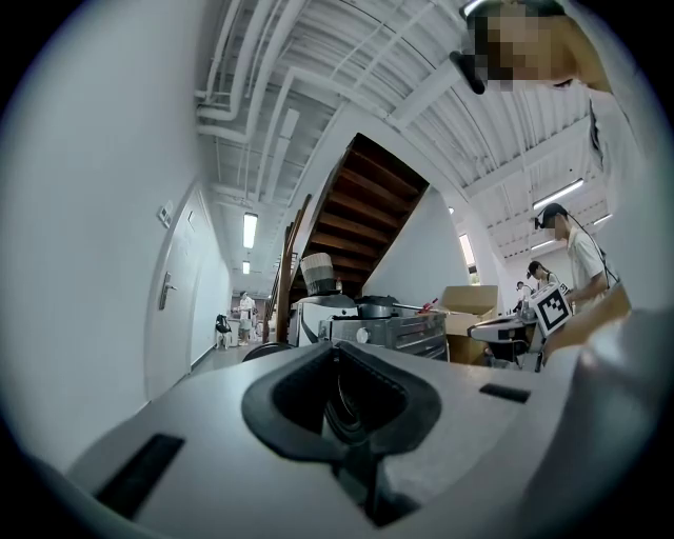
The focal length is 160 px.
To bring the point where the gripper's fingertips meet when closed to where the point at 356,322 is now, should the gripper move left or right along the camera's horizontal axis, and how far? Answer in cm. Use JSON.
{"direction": "right", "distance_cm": 9.2}

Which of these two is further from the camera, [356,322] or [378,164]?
[378,164]

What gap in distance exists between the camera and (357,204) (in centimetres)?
185.8

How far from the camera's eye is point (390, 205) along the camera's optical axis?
1.99 metres

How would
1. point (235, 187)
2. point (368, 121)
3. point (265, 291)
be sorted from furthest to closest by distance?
point (265, 291)
point (235, 187)
point (368, 121)

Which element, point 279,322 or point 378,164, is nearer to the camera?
point 378,164

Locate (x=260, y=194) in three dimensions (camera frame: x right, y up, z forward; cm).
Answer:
(-95.0, 95.0, 186.0)

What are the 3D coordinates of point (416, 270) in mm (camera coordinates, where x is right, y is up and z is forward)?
(1124, -42, 2010)

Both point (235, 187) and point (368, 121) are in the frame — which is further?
point (235, 187)

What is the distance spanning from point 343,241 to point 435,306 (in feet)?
4.59

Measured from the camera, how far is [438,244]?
5.873ft

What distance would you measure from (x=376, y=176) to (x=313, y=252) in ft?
4.13

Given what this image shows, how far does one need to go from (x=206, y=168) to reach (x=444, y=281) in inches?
120.61

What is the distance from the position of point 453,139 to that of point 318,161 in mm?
1590

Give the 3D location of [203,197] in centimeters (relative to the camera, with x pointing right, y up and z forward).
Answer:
(-156.7, 84.2, 151.1)

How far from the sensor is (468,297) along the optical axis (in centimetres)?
131.6

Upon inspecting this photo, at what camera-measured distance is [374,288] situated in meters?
2.60

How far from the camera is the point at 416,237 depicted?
6.772ft

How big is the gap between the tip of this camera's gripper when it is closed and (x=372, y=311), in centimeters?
180.7

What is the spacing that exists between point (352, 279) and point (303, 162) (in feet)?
6.20

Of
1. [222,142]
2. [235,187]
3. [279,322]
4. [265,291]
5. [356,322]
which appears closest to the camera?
[356,322]

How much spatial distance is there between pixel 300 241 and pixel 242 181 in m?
1.11

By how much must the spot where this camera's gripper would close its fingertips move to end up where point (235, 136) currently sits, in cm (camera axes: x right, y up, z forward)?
(-85.0, 117.7, 89.0)

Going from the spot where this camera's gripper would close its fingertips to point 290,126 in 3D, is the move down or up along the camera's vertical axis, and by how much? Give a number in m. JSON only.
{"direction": "up", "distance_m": 1.248}

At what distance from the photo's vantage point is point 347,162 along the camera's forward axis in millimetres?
1527

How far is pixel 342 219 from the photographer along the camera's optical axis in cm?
196.5

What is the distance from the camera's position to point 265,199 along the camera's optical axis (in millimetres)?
1940
